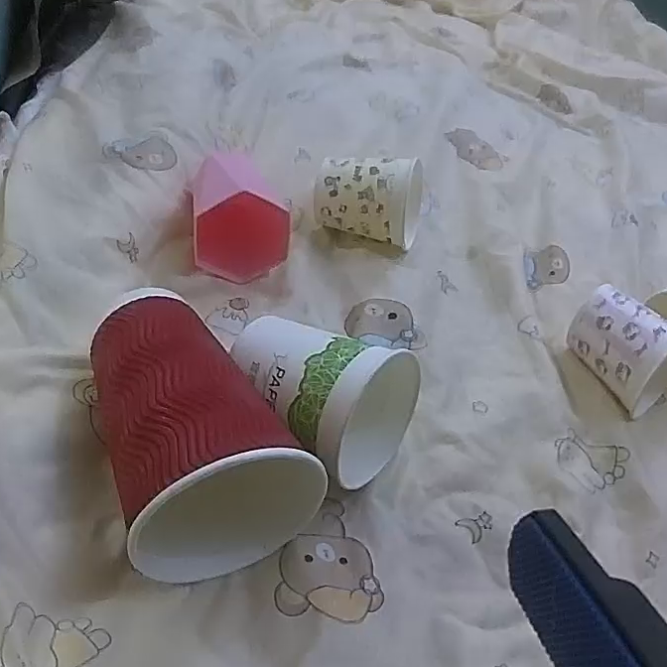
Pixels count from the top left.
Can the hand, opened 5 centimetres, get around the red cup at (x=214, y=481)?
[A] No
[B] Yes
A
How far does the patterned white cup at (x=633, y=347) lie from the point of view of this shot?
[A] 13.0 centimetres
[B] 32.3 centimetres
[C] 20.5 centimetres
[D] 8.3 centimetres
B
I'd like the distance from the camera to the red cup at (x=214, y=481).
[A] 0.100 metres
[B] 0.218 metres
B
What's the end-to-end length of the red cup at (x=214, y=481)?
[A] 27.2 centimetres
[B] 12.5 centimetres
B
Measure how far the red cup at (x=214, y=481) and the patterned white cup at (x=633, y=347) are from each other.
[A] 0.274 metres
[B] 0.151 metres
A
